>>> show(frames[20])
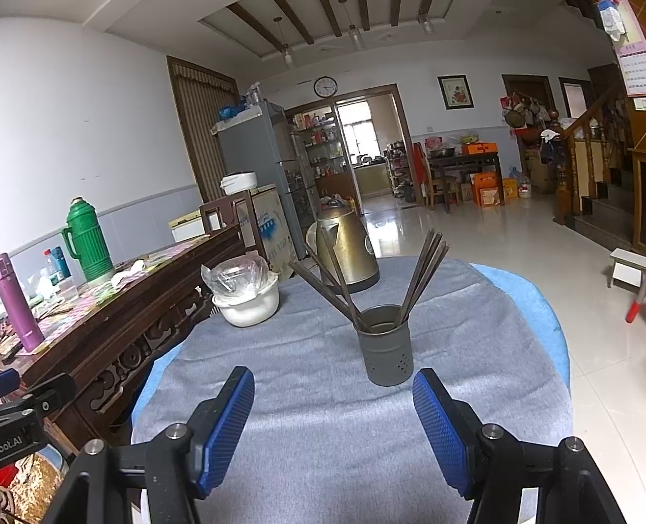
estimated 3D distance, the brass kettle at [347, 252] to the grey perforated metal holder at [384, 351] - 0.4 metres
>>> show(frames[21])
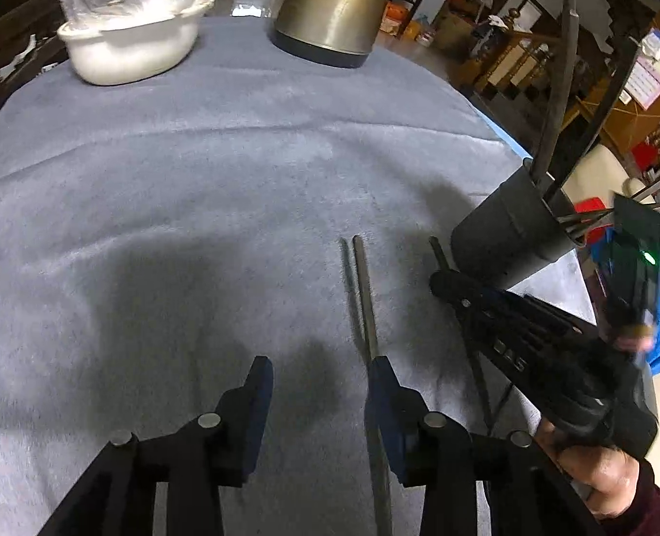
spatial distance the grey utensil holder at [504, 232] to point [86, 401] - 0.3 metres
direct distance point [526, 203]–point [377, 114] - 0.2 metres
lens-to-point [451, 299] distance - 0.2 metres
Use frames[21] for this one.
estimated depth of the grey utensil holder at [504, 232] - 0.2 metres
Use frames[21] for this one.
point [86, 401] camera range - 0.1 metres
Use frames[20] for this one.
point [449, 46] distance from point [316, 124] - 2.6 metres
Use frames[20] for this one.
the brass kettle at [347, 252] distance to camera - 0.7 metres
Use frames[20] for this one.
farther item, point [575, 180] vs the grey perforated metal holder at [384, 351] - point [575, 180]
